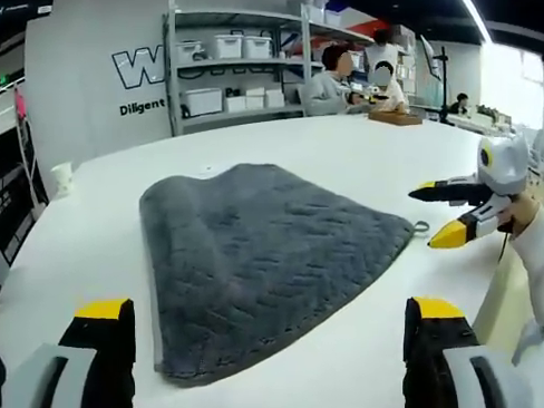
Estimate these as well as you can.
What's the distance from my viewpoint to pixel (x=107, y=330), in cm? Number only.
6
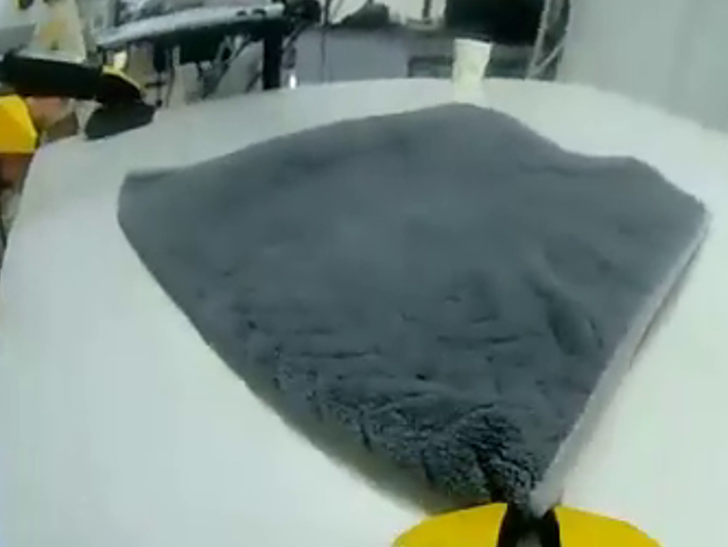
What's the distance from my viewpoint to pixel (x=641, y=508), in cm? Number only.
12
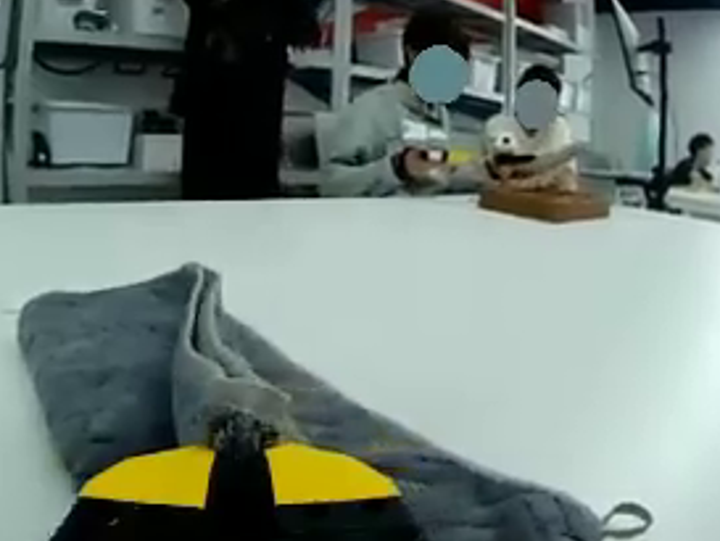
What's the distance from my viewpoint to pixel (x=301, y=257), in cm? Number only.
73
